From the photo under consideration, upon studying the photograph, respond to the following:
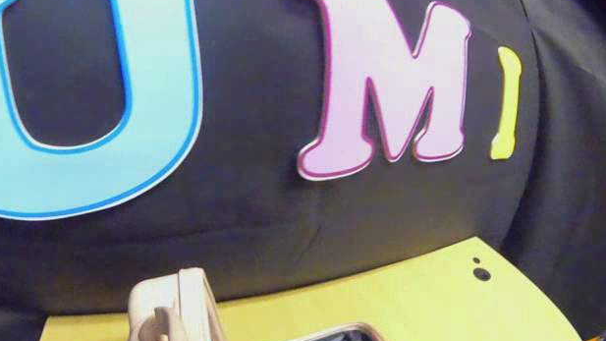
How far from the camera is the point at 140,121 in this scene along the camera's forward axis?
26.5 cm

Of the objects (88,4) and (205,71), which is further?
(205,71)

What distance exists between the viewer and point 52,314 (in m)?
0.418

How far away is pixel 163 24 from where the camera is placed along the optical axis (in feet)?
0.792

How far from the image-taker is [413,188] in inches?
21.38

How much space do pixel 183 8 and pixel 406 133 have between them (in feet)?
1.145

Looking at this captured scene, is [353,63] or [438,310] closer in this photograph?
[353,63]

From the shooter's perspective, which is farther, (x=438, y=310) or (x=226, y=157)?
(x=438, y=310)

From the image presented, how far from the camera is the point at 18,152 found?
0.672 feet

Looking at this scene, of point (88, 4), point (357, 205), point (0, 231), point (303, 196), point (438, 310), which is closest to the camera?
point (88, 4)

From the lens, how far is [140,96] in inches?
10.08

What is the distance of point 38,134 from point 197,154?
0.163 meters

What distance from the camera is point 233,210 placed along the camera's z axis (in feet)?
1.235

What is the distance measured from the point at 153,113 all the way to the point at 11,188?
0.169 metres

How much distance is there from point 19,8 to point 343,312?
0.721m

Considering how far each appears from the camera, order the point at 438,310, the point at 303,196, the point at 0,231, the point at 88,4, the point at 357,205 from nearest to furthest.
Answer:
the point at 88,4
the point at 0,231
the point at 303,196
the point at 357,205
the point at 438,310

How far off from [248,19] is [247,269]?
40.6 centimetres

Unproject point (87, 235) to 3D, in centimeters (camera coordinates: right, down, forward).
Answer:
(-24.1, 8.1, 29.4)

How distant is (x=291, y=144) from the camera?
1.218ft

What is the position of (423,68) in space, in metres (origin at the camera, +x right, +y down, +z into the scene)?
(0.193, -0.172, 0.428)

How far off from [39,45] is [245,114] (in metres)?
0.217

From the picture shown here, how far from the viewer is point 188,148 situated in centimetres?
30.5

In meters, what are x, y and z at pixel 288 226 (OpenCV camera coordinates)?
(-0.019, 0.088, 0.445)
